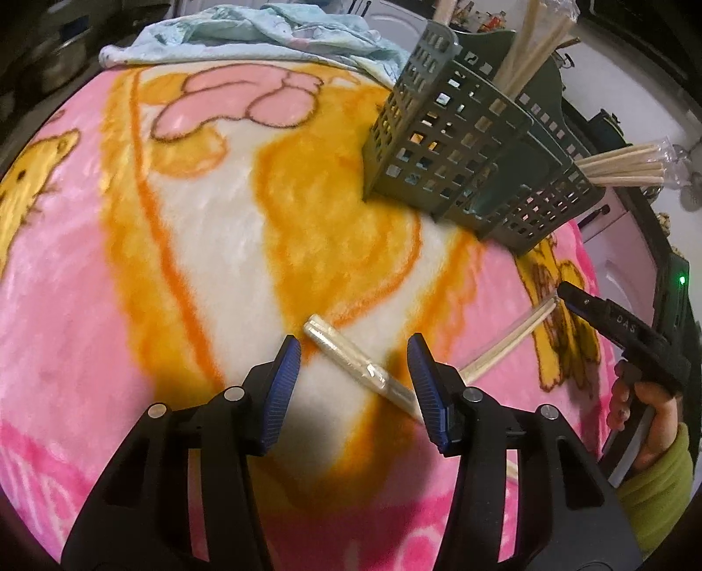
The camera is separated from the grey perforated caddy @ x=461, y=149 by 14 centimetres.
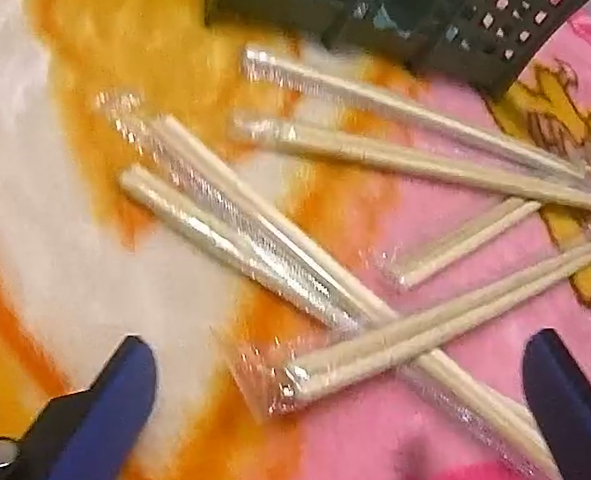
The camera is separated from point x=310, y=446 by 13 centimetres.
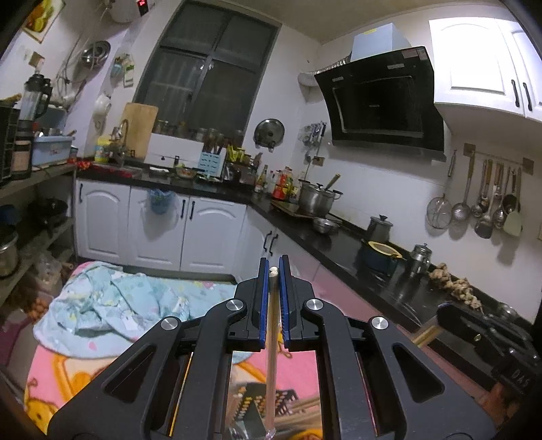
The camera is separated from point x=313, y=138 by 179 centimetres.
